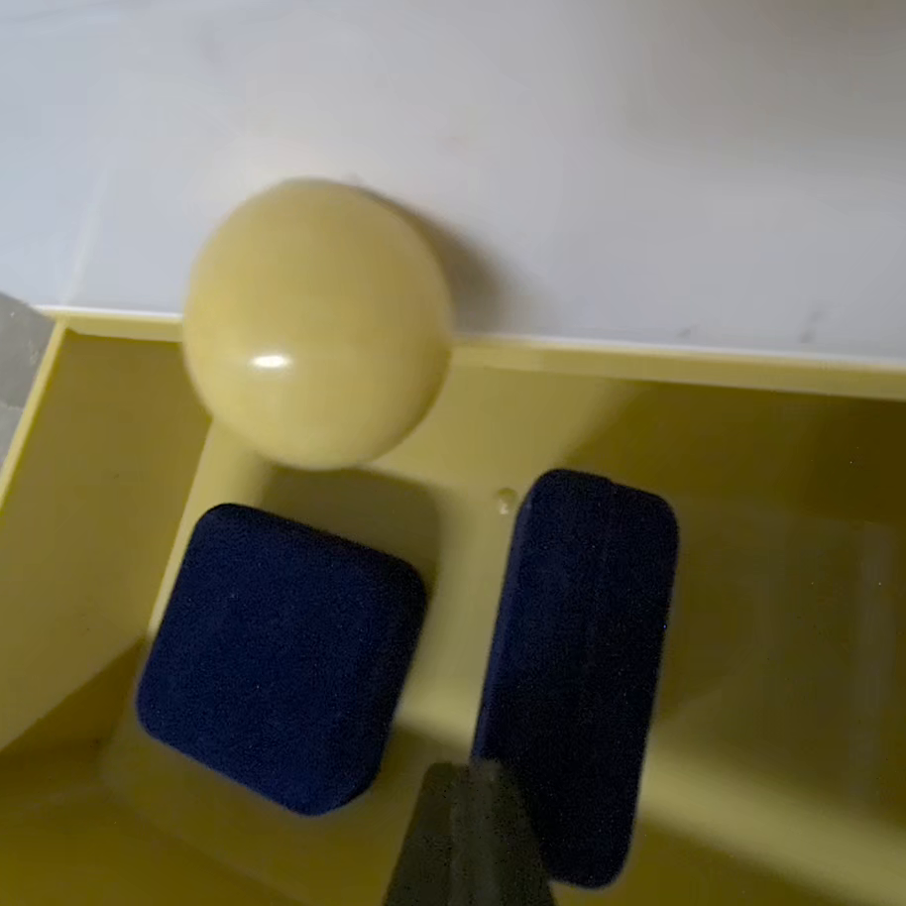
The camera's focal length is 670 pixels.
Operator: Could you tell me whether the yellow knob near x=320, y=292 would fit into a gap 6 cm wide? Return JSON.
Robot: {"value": true}
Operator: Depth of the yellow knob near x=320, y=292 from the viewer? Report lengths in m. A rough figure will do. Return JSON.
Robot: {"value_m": 0.06}
